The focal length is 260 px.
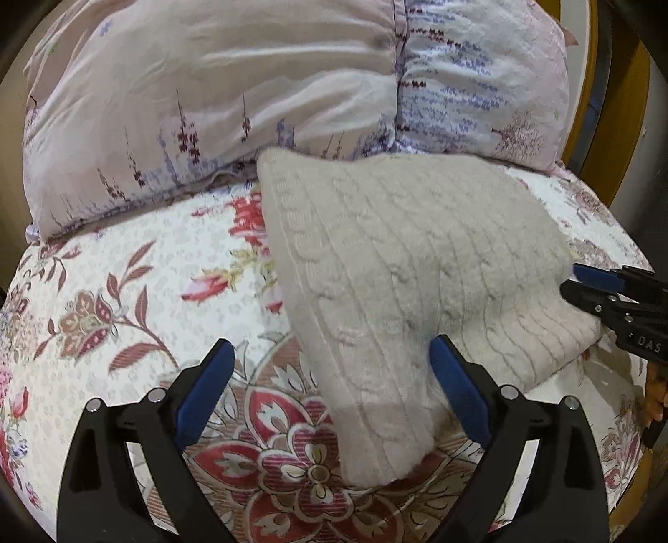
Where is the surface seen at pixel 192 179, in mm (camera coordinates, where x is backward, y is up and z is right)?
(-226, 97, -147)

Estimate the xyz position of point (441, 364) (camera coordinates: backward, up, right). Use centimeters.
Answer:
(-9.0, -3.6, 4.3)

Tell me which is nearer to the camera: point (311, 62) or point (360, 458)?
point (360, 458)

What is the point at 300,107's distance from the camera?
0.681ft

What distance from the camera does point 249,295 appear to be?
159 millimetres

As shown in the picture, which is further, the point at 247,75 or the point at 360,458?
the point at 247,75

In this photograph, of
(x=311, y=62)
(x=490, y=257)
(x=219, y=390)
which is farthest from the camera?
(x=311, y=62)

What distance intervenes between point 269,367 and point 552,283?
0.184m

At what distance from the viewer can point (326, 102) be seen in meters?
0.213

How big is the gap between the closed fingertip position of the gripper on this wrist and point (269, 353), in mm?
36

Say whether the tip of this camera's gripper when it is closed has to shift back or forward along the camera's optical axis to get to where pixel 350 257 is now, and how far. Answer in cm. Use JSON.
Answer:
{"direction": "back", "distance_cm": 2.7}

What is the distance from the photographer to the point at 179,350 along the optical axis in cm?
13.0

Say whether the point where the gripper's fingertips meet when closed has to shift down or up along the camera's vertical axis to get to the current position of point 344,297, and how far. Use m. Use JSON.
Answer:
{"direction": "up", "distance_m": 0.026}

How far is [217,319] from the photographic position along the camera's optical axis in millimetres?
145

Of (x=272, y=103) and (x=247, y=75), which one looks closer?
(x=247, y=75)

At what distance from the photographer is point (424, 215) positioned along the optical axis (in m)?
0.126

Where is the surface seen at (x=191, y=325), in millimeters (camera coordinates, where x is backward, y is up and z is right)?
(-142, -33, -90)

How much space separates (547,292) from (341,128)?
23.2 centimetres

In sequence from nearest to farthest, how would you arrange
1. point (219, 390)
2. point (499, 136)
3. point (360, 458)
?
point (360, 458), point (219, 390), point (499, 136)

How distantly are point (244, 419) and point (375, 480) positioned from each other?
0.075 meters

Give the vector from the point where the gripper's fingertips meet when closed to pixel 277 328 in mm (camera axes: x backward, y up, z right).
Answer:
(-13, 2, -32)

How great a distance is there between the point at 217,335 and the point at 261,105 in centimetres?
20.2

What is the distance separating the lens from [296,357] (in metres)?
0.132

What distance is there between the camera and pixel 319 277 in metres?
0.099

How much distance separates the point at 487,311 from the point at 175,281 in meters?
0.201

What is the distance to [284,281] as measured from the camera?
0.356 feet

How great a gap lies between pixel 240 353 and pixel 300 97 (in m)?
0.225
